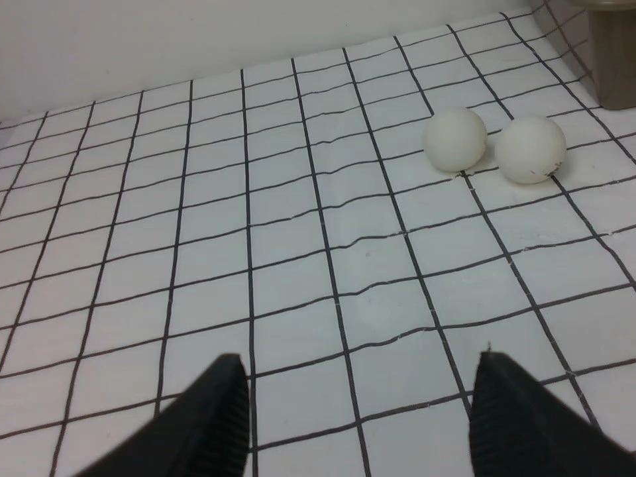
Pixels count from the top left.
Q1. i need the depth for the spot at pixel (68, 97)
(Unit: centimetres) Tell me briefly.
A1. The range from the camera to the spot at pixel (68, 97) is 58.6 cm.

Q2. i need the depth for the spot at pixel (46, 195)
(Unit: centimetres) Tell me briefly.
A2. The range from the camera to the spot at pixel (46, 195) is 47.6 cm.

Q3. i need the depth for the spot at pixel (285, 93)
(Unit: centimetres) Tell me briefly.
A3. The range from the camera to the spot at pixel (285, 93) is 52.0 cm.

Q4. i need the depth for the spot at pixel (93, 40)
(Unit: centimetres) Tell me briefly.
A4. The range from the camera to the spot at pixel (93, 40) is 55.0 cm.

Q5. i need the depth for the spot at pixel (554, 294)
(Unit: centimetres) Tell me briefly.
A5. The range from the camera to the spot at pixel (554, 294) is 29.6 cm.

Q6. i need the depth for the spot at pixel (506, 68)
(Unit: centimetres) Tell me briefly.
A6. The range from the camera to the spot at pixel (506, 68) is 47.2 cm.

